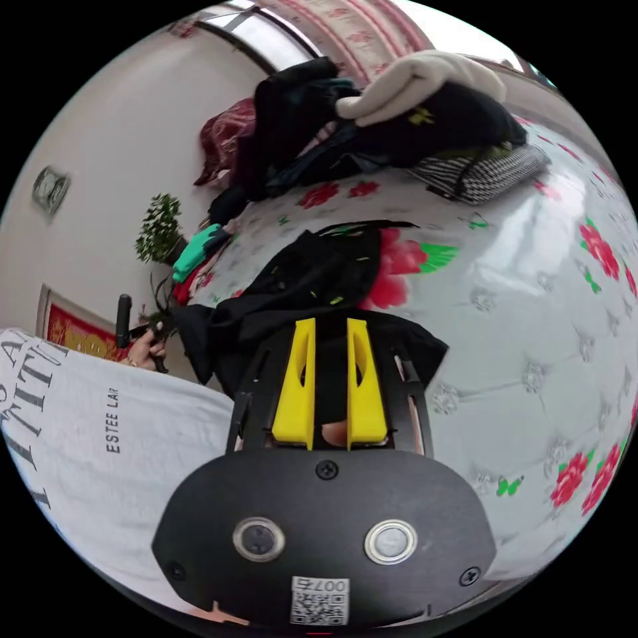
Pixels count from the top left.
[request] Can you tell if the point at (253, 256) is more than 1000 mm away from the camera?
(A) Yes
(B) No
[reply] (B) No
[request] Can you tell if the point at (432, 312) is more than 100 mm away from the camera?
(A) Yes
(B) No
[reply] (A) Yes
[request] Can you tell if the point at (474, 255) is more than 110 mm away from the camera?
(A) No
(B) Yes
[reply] (B) Yes
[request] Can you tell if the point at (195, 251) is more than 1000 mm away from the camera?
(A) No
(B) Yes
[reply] (A) No
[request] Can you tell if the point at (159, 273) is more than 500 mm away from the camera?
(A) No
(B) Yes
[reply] (B) Yes
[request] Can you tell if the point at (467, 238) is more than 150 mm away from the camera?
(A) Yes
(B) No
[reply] (A) Yes
